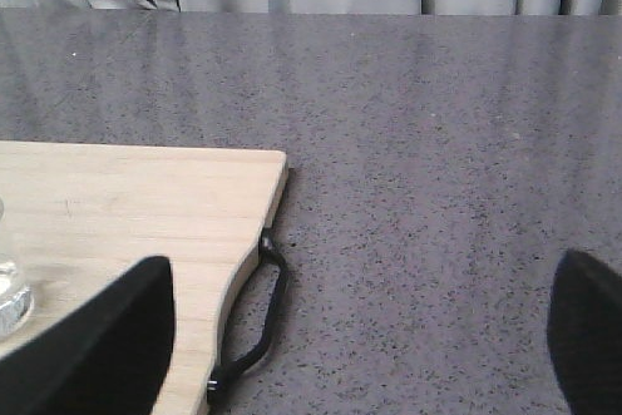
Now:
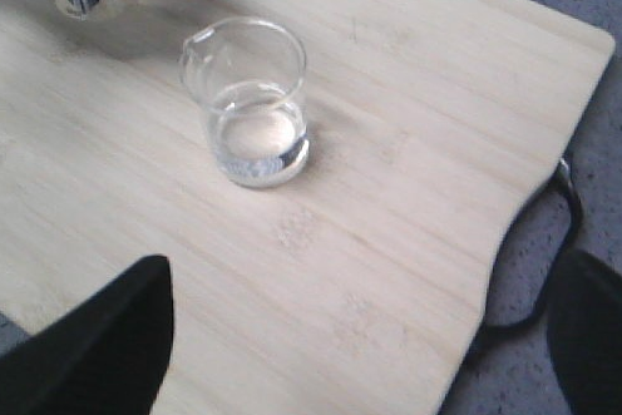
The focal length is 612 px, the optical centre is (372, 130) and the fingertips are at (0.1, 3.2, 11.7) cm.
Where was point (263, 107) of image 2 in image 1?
out of view
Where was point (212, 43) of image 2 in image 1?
out of view
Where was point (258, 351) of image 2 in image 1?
out of view
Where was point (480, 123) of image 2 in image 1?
[190, 232]
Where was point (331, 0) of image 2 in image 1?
[42, 195]
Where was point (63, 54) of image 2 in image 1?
out of view
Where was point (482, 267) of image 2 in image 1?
[208, 324]
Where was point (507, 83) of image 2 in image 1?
[206, 202]
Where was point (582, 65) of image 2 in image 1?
[263, 174]
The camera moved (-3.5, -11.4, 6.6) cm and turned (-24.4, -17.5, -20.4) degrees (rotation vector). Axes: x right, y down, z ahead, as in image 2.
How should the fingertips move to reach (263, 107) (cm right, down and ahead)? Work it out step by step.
Match in image 1: out of view, so can't triangulate
Estimated depth ≈ 28.1 cm
Right of the camera = (x − centre x) × depth / focal length = (263 − 372) × 28.1 / 612 = -5.0 cm
Down from the camera = (y − centre y) × depth / focal length = (107 − 130) × 28.1 / 612 = -1.1 cm
From the fingertips = (right, down, depth) − fingertips = (-5.0, -1.1, 28.1) − (0.1, 3.2, 11.7) = (-5.1, -4.3, 16.4) cm
Would the fingertips close on that exact spot? no
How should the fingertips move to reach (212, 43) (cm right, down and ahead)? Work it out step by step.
Match in image 1: out of view, so can't triangulate
Estimated depth ≈ 25.9 cm
Right of the camera = (x − centre x) × depth / focal length = (212 − 372) × 25.9 / 612 = -6.8 cm
Down from the camera = (y − centre y) × depth / focal length = (43 − 130) × 25.9 / 612 = -3.7 cm
From the fingertips = (right, down, depth) − fingertips = (-6.8, -3.7, 25.9) − (0.1, 3.2, 11.7) = (-6.9, -6.9, 14.2) cm
Would the fingertips close on that exact spot? no
